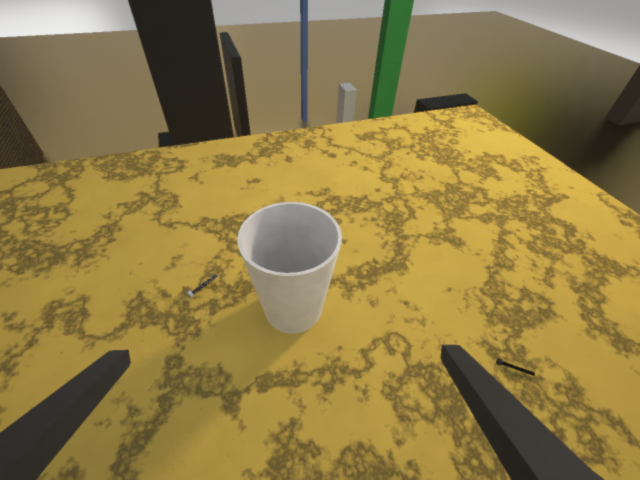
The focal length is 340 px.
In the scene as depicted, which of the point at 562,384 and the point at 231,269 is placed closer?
the point at 562,384

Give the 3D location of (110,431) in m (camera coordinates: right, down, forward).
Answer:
(-0.172, 0.157, 0.276)

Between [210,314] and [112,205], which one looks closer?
[210,314]

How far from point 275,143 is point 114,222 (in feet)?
0.95

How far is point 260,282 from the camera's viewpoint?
27.5 centimetres

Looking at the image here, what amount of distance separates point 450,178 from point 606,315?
10.70 inches

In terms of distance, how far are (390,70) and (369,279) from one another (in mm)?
1833

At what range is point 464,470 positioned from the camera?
10.43 inches

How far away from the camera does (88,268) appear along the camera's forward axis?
15.42 inches

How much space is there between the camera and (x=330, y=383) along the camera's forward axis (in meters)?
0.31

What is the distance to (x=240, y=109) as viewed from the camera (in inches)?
70.34

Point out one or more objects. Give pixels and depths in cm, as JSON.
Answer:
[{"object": "bolt", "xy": [201, 286], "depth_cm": 37.2}, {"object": "cup", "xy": [290, 250], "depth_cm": 34.7}]

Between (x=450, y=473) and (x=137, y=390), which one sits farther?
(x=137, y=390)

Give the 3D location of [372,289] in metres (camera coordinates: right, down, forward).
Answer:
(0.060, 0.057, 0.384)

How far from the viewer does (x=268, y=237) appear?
0.33 m

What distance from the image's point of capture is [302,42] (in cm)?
202.3

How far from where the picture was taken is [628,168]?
6.892ft

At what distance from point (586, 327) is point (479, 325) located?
0.12 meters
